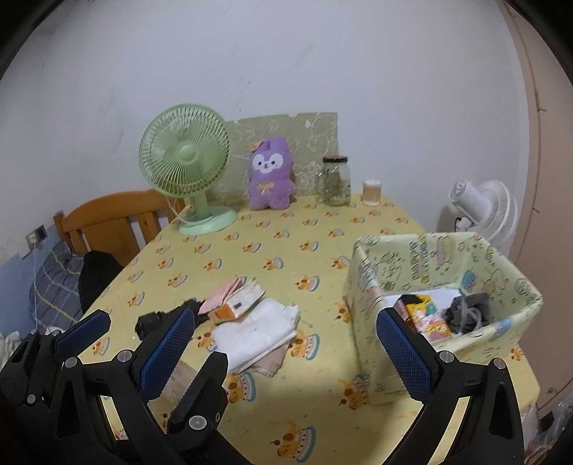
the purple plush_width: 12.1 centimeters
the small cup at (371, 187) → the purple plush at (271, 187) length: 28.5 centimeters
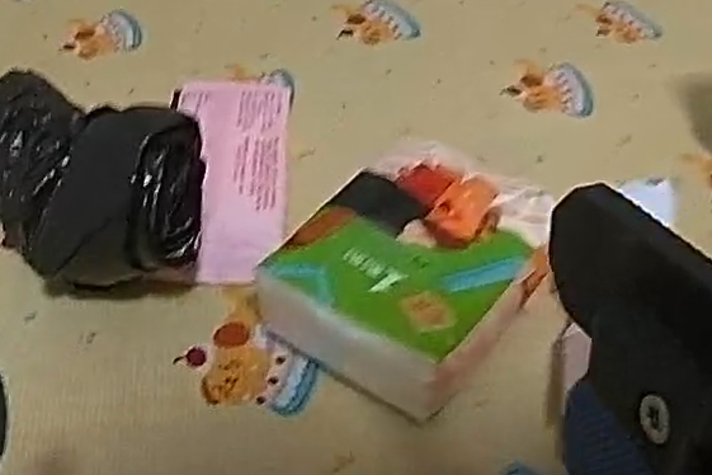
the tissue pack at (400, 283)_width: 5.7 centimeters
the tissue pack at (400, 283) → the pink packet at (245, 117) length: 10.1 centimeters
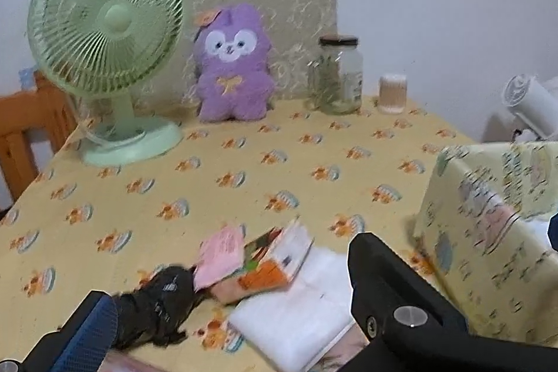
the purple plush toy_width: 12.0 centimeters
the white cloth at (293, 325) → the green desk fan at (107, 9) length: 39.5 centimeters
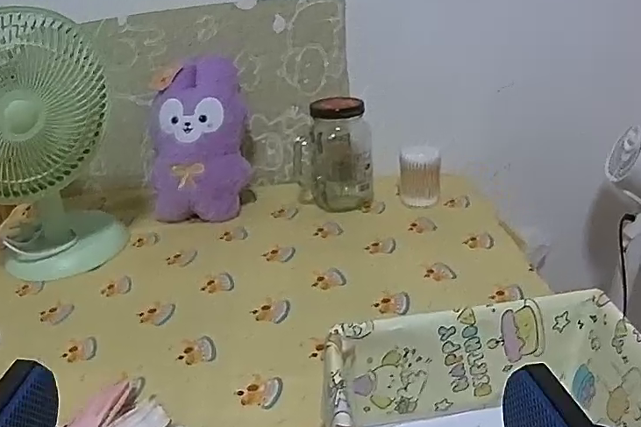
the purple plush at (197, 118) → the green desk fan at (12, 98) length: 26.9 centimeters
